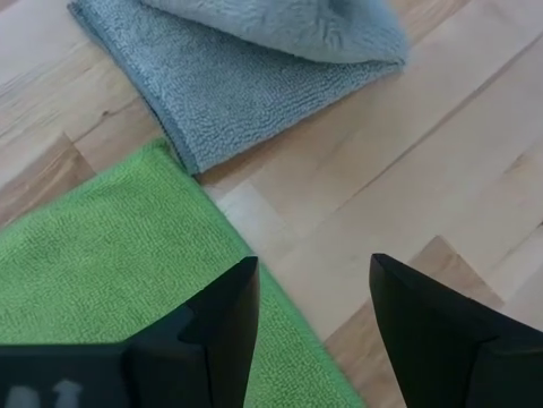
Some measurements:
### From this vantage point, how far off is the surface at (285, 170)?
19.6cm

### Find the real distance, not the image one, between the surface at (531, 186) and the surface at (174, 52).
21.0cm

### Any idea how far the surface at (285, 170) is from the surface at (488, 278)?
11.7cm

### How far is the surface at (307, 28) located from the surface at (88, 141)?
13.1cm

### please estimate depth for the surface at (518, 210)
19.1cm

### What is the distance between the camera and the surface at (531, 186)?
19.4cm

### From where this photo was taken, how far away is the surface at (174, 52)?
20.8cm

